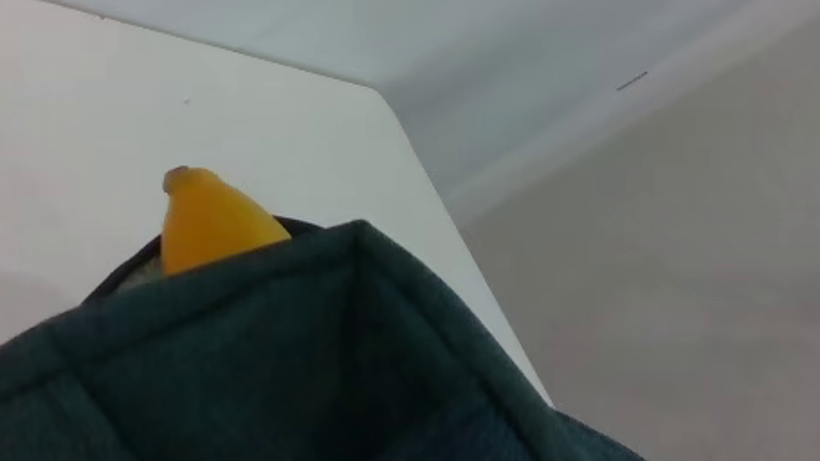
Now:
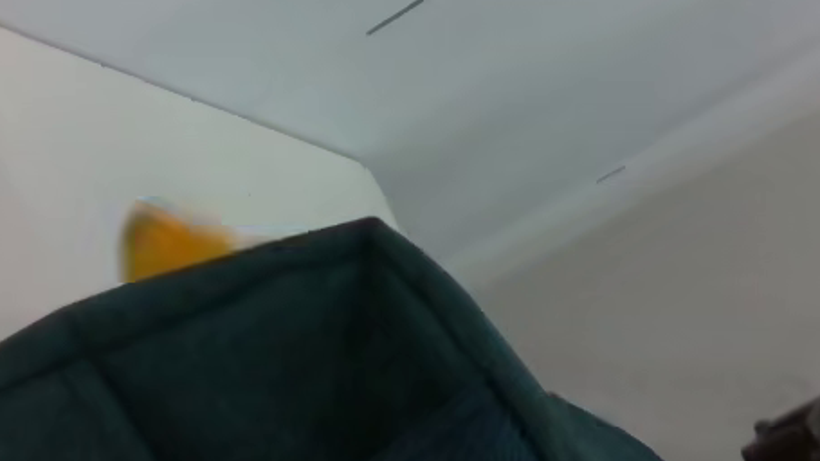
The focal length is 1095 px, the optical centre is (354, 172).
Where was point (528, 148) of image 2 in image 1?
[547, 61]
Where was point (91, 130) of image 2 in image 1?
[79, 83]
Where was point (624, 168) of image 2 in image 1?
[648, 73]
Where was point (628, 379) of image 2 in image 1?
[658, 284]
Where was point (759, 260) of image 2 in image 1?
[790, 158]
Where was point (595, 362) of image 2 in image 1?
[625, 270]
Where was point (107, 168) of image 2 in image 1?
[98, 122]
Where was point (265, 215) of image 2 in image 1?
[272, 155]
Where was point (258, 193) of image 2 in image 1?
[263, 133]
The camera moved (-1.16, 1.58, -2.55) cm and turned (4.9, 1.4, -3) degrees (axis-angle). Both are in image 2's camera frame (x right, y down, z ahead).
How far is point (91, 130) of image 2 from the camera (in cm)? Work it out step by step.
Same point in image 1: (79, 83)
Lens distortion: small
Without the rotation = (79, 83) rotated by (-4.9, -1.4, 3) degrees = (54, 162)
Disparity in x = 54 − 91 = -37 px
Pixels from centre = 54 − 354 = -300 px
Depth = (focal length × move right − pixels from centre × move ahead) / disparity = (1095 × (-1.16) − (-300) × (-2.55)) / (-37) = (-1270.2 − 765) / (-37) = -2035.2 / (-37) = 55.0 cm
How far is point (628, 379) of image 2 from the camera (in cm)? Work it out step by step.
Same point in image 1: (658, 284)
Lens distortion: small
Without the rotation = (658, 284) rotated by (-4.9, -1.4, 3) degrees = (624, 394)
Disparity in y = 394 − 379 = 15 px
Pixels from centre = 394 − 172 = 222 px
Depth = (focal length × move down − pixels from centre × move ahead) / disparity = (1095 × 1.58 − 222 × (-2.55)) / 15 = (1730.1 − (-566.1)) / 15 = 2296.2 / 15 = 153.1 cm
